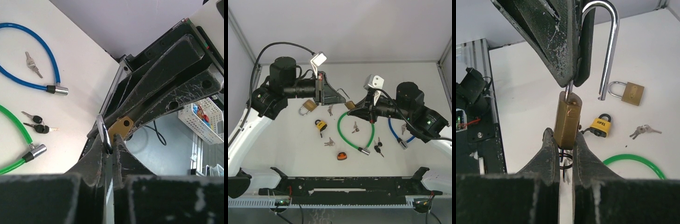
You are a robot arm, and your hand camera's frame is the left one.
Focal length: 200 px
TCP lateral offset to the shackle at (102,133): Left: 0.2 inches
